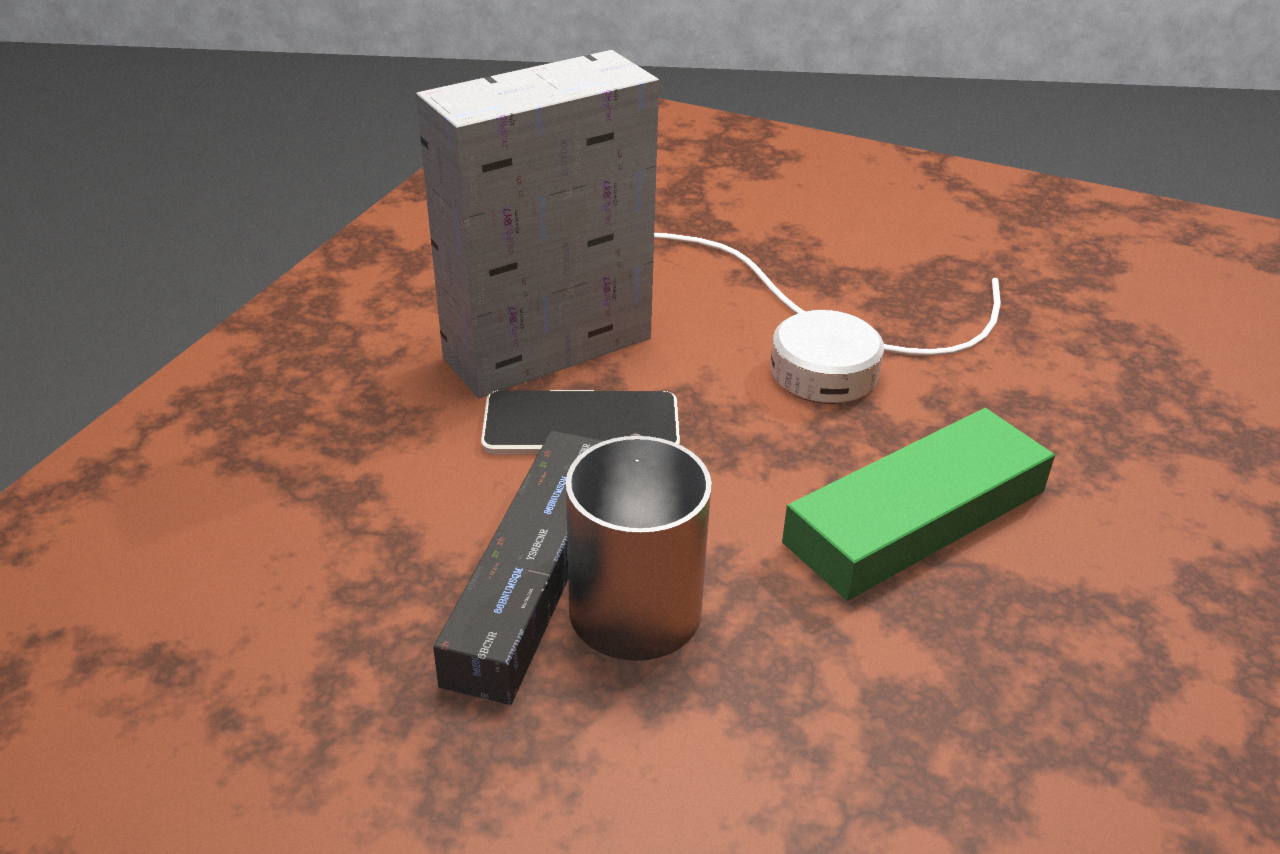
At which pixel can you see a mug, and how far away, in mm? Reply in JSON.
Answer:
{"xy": [637, 568], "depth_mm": 657}

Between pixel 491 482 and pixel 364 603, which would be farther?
pixel 491 482

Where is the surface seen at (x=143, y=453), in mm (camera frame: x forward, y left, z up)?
(844, 353, -19)

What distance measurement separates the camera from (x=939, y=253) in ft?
3.56

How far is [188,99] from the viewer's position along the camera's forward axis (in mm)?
2978

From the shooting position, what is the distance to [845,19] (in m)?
3.10

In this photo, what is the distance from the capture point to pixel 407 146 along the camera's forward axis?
2.79m

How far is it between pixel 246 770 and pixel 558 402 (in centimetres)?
35.4

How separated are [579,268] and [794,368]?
178 mm

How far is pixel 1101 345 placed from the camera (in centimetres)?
97.5

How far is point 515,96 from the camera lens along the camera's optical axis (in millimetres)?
802

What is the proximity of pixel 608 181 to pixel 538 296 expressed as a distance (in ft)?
0.32

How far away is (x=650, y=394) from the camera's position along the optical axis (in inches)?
35.31

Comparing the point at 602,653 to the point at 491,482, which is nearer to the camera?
the point at 602,653

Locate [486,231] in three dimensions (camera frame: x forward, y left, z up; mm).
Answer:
(821, 106, 135)

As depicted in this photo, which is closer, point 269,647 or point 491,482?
point 269,647

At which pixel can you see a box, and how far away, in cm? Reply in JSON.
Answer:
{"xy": [541, 215], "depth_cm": 83.9}

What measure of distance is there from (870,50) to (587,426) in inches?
101.54

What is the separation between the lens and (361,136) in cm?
283.2
